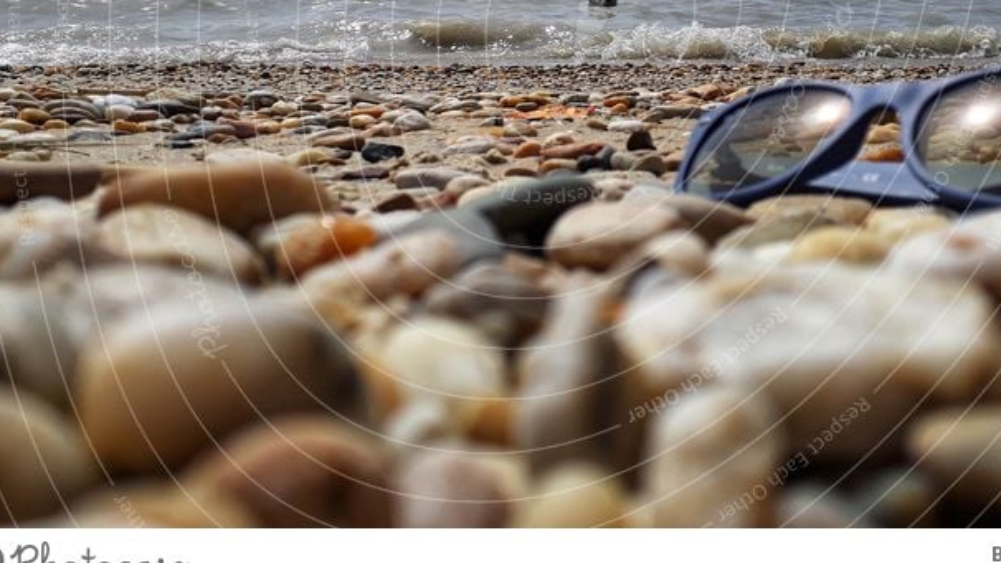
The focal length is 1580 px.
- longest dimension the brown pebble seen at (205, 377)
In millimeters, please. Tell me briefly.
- Approximately 36 millimeters.
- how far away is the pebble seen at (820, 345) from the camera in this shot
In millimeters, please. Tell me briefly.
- Somewhere near 211 millimeters.
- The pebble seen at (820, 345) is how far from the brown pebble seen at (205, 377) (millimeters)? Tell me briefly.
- Looks like 81 millimeters.
